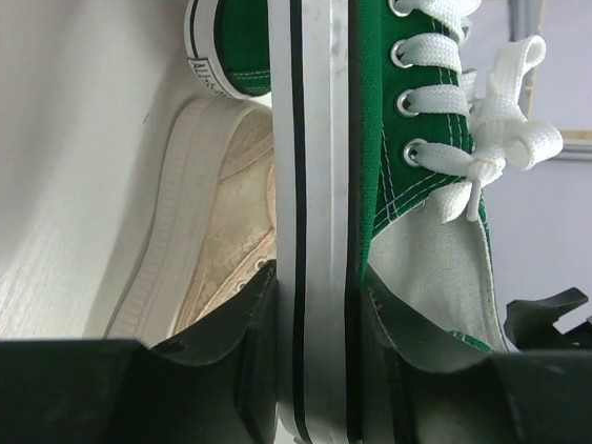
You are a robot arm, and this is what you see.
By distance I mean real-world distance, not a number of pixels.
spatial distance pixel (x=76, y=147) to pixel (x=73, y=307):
8.3 centimetres
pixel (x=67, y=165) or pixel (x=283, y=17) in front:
pixel (x=283, y=17)
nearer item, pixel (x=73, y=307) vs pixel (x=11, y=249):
pixel (x=11, y=249)
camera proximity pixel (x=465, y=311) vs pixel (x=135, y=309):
pixel (x=465, y=311)
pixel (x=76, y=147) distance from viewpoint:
21.2 centimetres
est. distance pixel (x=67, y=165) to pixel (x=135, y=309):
8.7 centimetres
